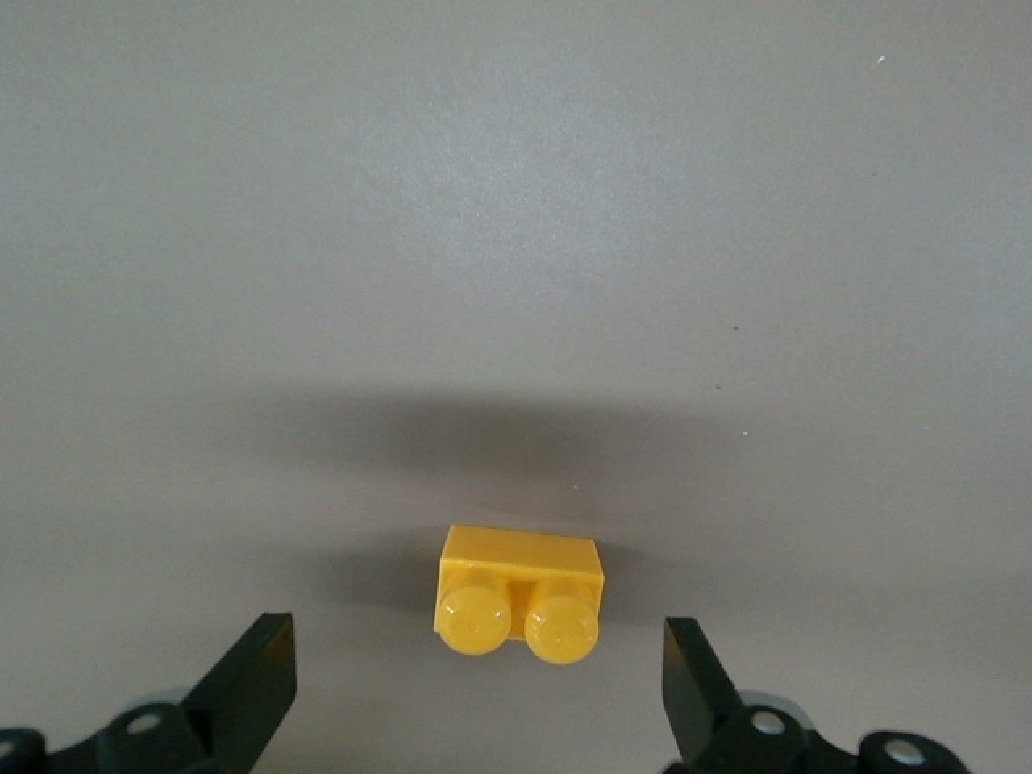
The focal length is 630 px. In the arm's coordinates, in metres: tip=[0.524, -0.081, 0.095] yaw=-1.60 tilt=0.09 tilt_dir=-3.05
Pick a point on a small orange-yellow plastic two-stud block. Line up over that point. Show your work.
Small orange-yellow plastic two-stud block: pixel (510, 584)
Going straight down, the gripper lands at: (494, 494)
Offset right in the picture ~ 0.007 m
Offset up in the picture ~ -0.026 m
Picture right, in the arm's axes = (cos(yaw), sin(yaw)) = (cos(-1.60), sin(-1.60)) = (-0.029, -1.000)
Picture up, in the arm's axes = (-sin(yaw), cos(yaw)) = (1.000, -0.029)
Move = offset right * picture right + offset up * picture up = 0.007 * (-0.029, -1.000) + (-0.026) * (1.000, -0.029) = (-0.026, -0.006) m
Target = tip + move = (0.524, -0.081) + (-0.026, -0.006) = (0.498, -0.087) m
Distance to move = sqrt((-0.026)**2 + (-0.006)**2) = 0.027 m
Lined up already (within 0.02 m)? 0.027 >= 0.02, so no
